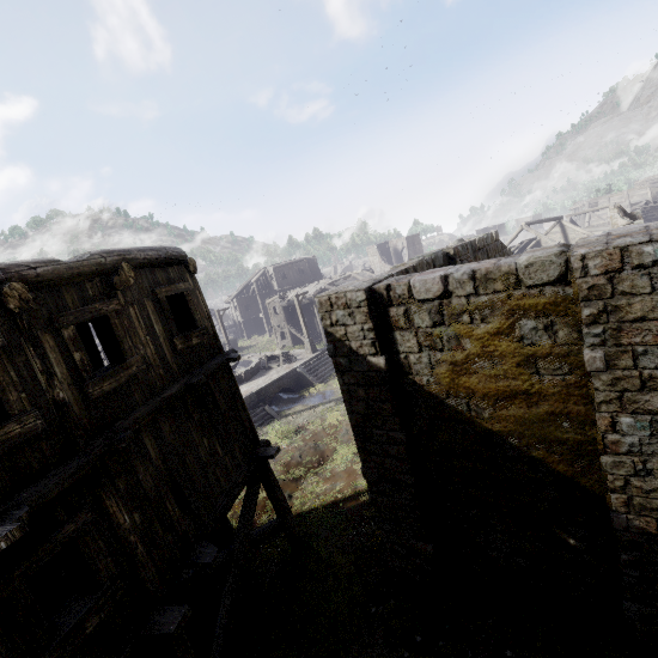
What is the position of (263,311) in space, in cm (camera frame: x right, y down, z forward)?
(-848, -231, 5058)

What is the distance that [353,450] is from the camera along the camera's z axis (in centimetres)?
1822

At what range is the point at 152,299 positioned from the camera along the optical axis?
8.21 m

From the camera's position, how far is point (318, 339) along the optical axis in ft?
131

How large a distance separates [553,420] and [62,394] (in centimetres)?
759

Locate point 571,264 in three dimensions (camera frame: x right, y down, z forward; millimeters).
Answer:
(3444, -912, 5264)

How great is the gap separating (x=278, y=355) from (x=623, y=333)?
82.5 feet

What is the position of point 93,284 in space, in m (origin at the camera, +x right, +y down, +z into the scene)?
(-4.14, -0.80, 6.95)

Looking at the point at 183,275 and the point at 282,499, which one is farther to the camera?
the point at 282,499

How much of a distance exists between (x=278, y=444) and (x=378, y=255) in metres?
41.2

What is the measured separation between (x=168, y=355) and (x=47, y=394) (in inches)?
104

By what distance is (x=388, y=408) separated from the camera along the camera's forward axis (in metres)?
7.74

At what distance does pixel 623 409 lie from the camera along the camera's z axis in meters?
5.16

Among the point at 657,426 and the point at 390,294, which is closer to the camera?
the point at 657,426

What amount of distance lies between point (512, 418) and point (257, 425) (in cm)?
1814

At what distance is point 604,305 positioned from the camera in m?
4.90

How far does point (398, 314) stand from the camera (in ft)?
23.7

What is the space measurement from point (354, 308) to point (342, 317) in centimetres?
39

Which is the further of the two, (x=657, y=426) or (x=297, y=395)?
(x=297, y=395)

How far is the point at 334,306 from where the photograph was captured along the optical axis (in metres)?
7.76

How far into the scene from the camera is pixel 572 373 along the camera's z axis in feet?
18.7

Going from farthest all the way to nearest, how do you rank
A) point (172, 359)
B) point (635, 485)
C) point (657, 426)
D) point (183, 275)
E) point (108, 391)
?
point (183, 275)
point (172, 359)
point (108, 391)
point (635, 485)
point (657, 426)

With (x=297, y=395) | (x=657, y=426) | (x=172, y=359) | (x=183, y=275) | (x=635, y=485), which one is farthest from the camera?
(x=297, y=395)
